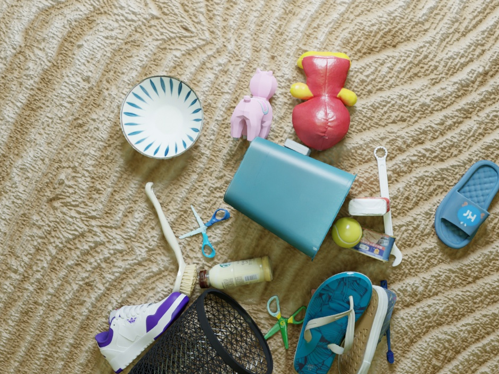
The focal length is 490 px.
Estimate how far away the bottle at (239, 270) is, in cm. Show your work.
Opposite edges: (198, 280), (271, 268)
Real size across the line of sight: about 16.4 cm
Apparent size = sqrt((271 - 198)^2 + (280 - 268)^2) = 74 px
Depth = focal length * real size / apparent size = 490 * 16.4 / 74 = 108.6 cm
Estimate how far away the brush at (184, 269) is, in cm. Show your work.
Opposite edges: (152, 183), (183, 294)
Real size across the line of sight: about 25.8 cm
Apparent size = sqrt((183 - 152)^2 + (294 - 183)^2) = 115 px
Depth = focal length * real size / apparent size = 490 * 25.8 / 115 = 109.9 cm
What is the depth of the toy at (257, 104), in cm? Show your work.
Opposite edges: (264, 71), (249, 141)
Real size across the line of sight: about 15.5 cm
Apparent size = sqrt((264 - 249)^2 + (141 - 71)^2) = 72 px
Depth = focal length * real size / apparent size = 490 * 15.5 / 72 = 105.5 cm
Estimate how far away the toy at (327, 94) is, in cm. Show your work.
Opposite edges: (317, 51), (323, 150)
Real size across the line of sight: about 21.6 cm
Apparent size = sqrt((323 - 317)^2 + (150 - 51)^2) = 99 px
Depth = focal length * real size / apparent size = 490 * 21.6 / 99 = 106.9 cm
